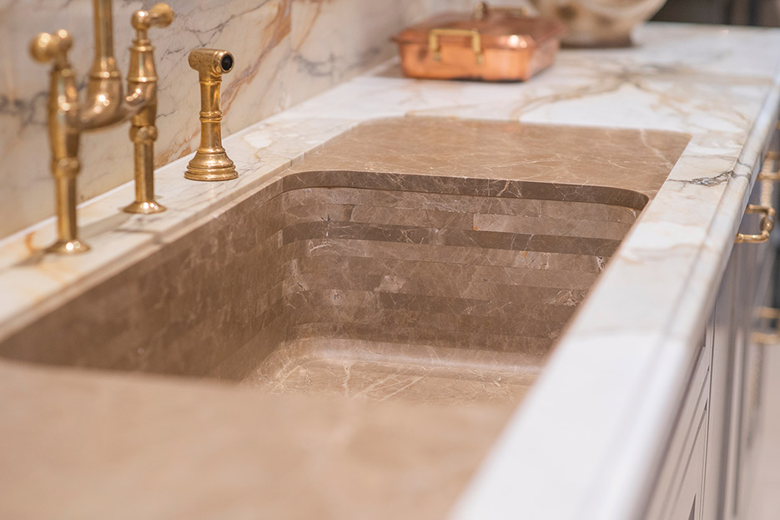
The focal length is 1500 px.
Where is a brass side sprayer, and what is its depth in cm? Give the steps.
Position in the image: (211, 117)
Edges: (211, 48), (211, 180)
Span in pixels = 180 - 48 = 132 px
Physical span ≈ 15.0 cm
Depth = focal length × physical span / span in pixels = 1500 × 15.0 / 132 = 170.5 cm
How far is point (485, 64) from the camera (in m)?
2.481
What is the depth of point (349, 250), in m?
1.831
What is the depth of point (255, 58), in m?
2.062
